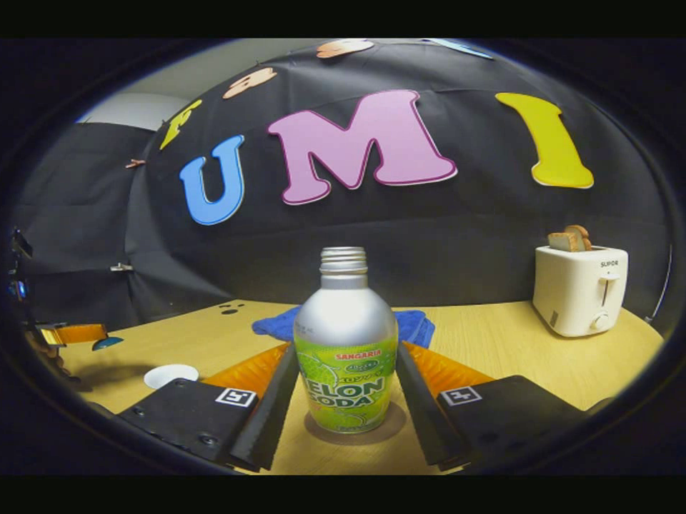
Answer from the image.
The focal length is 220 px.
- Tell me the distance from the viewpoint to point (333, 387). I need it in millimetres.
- About 107 mm.
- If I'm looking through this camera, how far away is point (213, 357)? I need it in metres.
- About 0.310 m.
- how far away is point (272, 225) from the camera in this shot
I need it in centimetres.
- About 55.9 cm.
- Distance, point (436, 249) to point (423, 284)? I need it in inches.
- About 4.0 in.
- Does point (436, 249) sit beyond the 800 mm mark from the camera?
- No.
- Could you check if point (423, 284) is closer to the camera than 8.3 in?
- No.
